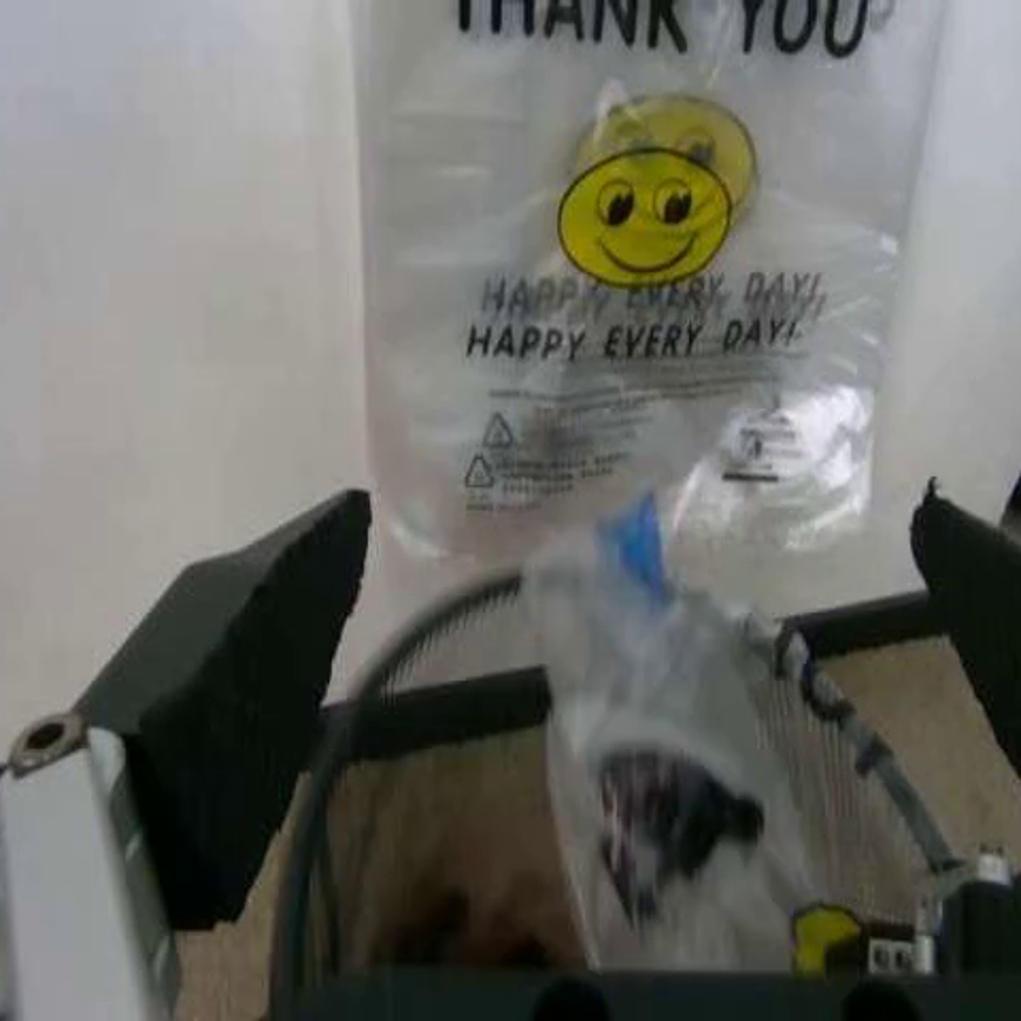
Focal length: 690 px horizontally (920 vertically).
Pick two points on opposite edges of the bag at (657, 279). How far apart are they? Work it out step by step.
Actual span ≈ 33.3 cm
Opposite edges: (366, 279), (896, 279)
Span in pixels = 896 - 366 = 530 px
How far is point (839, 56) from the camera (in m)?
0.389
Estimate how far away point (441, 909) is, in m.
0.507
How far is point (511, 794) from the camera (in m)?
0.578
